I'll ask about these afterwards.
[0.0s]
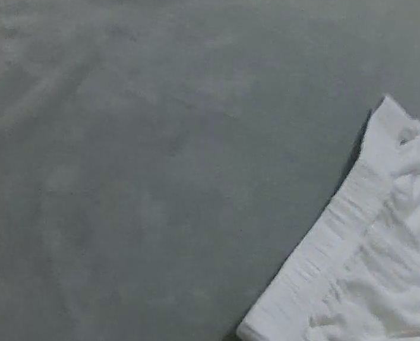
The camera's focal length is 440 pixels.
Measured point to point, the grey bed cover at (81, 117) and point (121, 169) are 3.1 cm apart.
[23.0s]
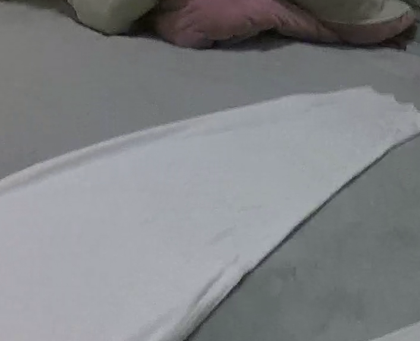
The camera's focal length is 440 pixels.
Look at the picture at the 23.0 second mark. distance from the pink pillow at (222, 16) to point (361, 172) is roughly 32.7 cm
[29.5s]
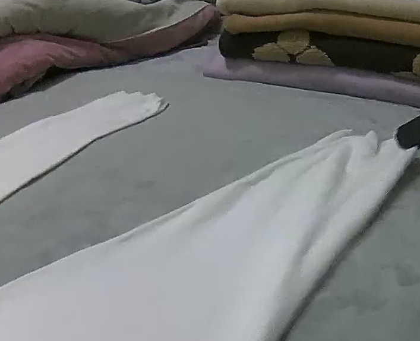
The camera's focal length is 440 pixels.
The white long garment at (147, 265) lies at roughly 22.3 cm from the camera.
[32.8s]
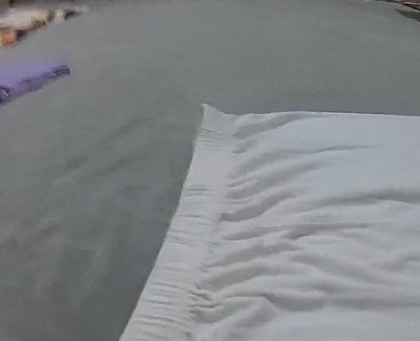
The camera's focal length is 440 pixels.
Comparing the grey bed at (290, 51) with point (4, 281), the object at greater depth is the grey bed at (290, 51).
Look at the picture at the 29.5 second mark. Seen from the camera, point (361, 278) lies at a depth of 20.9 cm.
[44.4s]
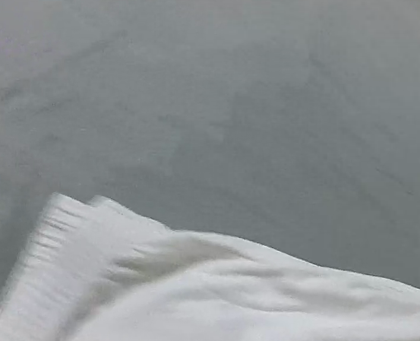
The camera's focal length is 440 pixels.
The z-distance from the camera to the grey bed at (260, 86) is 35.9 cm.
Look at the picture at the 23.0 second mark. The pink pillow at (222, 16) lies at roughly 54.7 cm from the camera.
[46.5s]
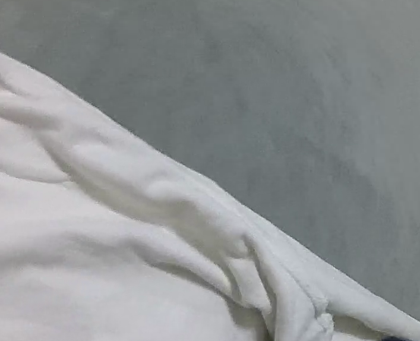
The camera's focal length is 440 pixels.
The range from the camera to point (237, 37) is 22.8 cm.
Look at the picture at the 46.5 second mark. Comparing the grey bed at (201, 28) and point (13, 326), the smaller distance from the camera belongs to point (13, 326).
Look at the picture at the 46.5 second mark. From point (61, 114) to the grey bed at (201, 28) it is 10.3 cm.
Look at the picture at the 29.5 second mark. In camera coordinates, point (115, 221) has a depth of 26.7 cm.
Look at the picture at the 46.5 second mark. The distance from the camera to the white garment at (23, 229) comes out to 11.6 cm.
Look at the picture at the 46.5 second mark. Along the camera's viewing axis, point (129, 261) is 13.5 cm out.
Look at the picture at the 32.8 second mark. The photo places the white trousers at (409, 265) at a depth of 20.2 cm.
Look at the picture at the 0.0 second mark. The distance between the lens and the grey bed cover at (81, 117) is 19.0 cm.
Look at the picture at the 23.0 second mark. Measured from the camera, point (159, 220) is 23.2 cm away.
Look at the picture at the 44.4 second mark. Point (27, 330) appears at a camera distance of 17.5 cm.
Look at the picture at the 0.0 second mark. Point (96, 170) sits 17.8 cm from the camera.
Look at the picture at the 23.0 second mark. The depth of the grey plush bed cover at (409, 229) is 25.0 cm.
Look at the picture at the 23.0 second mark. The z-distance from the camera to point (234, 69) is 49.0 cm.
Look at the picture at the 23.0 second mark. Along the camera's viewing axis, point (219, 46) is 57.3 cm out.
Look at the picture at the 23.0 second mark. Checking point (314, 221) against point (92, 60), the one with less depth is point (314, 221).
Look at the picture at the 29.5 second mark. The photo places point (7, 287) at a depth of 21.2 cm.
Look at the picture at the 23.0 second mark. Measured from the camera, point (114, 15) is 58.1 cm away.
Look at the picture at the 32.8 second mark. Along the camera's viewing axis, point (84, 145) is 35.6 cm out.
